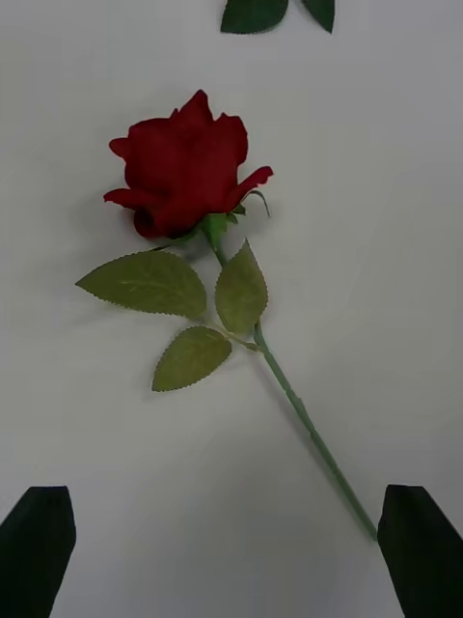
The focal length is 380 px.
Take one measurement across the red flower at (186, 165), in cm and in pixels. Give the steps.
Physical span ≈ 8.1 cm
Opposite edges: (121, 205), (245, 129)
Span in the image = sqrt((245 - 121)^2 + (205 - 129)^2) = 145 px
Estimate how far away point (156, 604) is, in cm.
21.8
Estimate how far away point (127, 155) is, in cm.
19.7
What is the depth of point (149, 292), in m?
0.22
